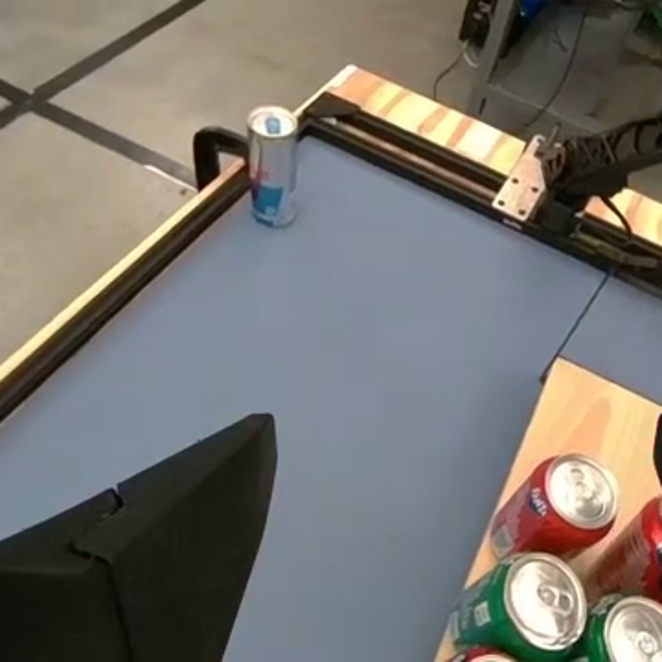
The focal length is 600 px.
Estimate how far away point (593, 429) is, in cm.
58.9
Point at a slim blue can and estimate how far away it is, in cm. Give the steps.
Pixel: (269, 120)
Opposite edges: (273, 107), (273, 225)
Size in pixels = 225 - 107 = 118 px
True size ~ 13.8 cm
Distance from the camera = focal length * true size / size in pixels = 600 * 13.8 / 118 = 70.2 cm
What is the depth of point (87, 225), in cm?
175.9
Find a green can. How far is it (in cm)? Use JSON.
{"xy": [519, 615], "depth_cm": 35.2}
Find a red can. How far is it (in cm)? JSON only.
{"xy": [556, 517], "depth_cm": 39.8}
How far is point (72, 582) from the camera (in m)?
0.05
